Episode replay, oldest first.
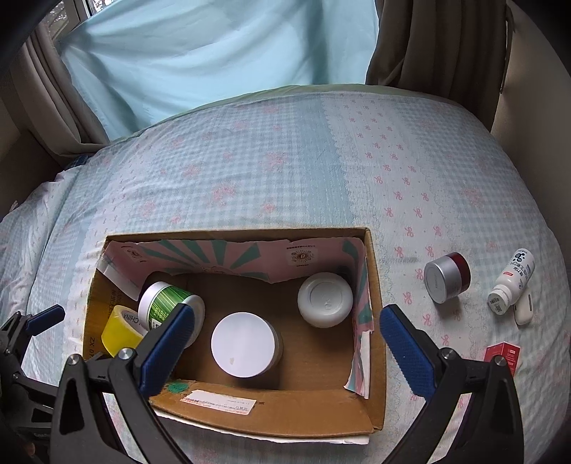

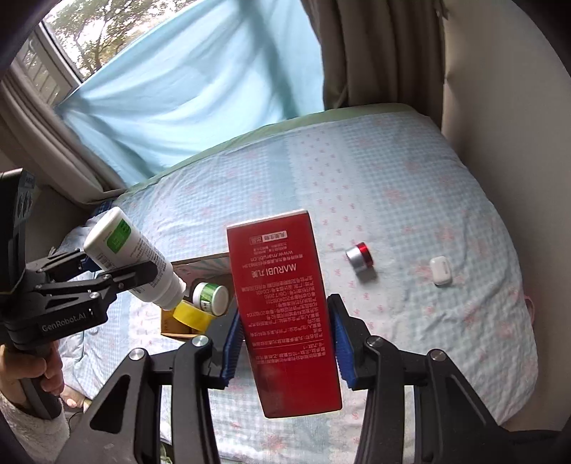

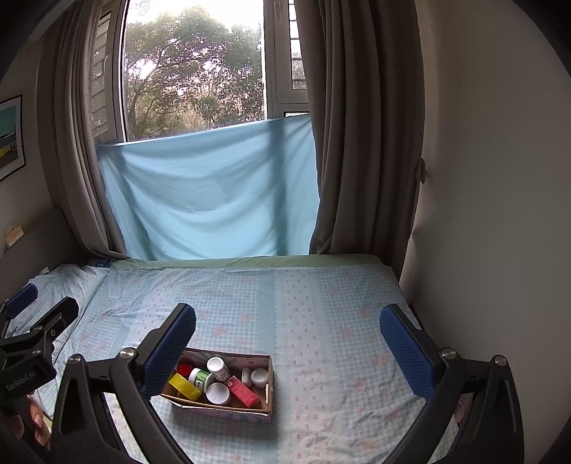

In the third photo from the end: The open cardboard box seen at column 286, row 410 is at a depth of 14.7 cm.
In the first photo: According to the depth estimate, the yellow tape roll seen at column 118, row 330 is 16.5 cm from the camera.
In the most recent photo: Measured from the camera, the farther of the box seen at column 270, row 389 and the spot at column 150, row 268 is the spot at column 150, row 268.
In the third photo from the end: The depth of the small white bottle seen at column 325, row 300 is 20.4 cm.
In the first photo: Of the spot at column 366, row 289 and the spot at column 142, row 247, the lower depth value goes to the spot at column 366, row 289.
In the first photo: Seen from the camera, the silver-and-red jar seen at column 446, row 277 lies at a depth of 18.9 cm.
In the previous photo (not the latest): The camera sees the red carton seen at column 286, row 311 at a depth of 9.2 cm.
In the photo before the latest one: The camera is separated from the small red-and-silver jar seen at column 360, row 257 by 40.0 cm.
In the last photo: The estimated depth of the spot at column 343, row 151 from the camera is 77.3 cm.
